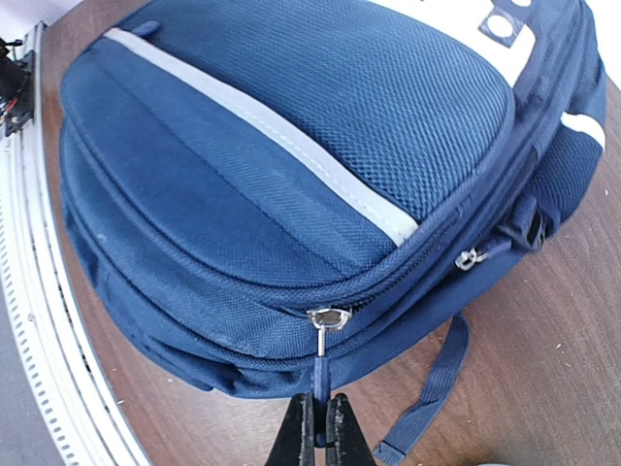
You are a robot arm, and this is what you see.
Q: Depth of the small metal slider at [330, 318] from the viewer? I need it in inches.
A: 3.7
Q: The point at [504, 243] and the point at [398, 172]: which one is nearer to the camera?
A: point at [398, 172]
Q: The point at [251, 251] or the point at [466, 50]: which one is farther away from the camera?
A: point at [466, 50]
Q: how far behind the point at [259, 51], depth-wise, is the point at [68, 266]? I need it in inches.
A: 5.8
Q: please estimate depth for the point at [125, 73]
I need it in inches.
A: 5.7
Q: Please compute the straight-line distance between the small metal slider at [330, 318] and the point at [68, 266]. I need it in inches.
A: 13.4
